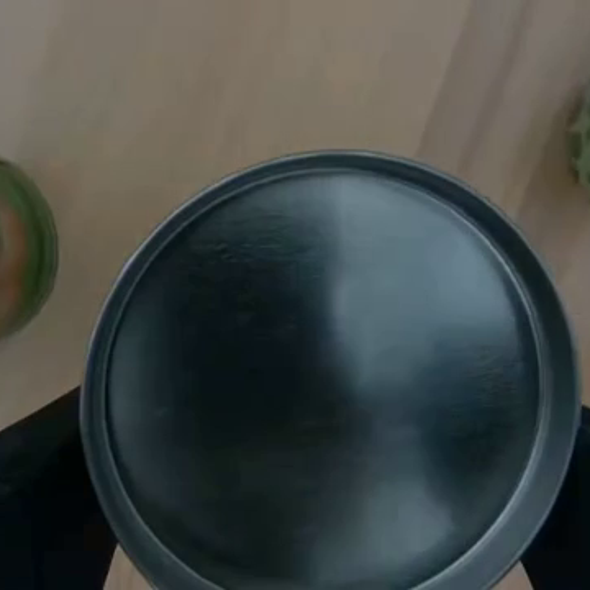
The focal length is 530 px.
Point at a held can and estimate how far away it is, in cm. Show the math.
Location: (330, 369)
Edges: (86, 371), (576, 371)
Apparent span = 576 - 86 = 490 px
Physical span ≈ 6.2 cm
Distance from the camera = focal length * physical span / apparent span = 530 * 6.2 / 490 = 6.7 cm
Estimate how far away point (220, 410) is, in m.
0.065
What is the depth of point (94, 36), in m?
0.166
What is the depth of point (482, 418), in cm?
6.7
